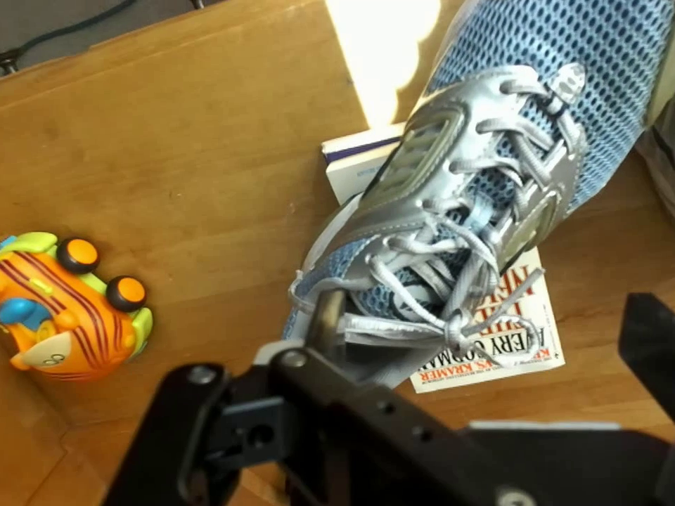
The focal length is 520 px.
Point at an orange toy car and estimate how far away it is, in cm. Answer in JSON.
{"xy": [64, 309], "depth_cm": 36.2}
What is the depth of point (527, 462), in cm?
8.7
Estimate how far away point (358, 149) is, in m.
0.307
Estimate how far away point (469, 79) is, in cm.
20.4
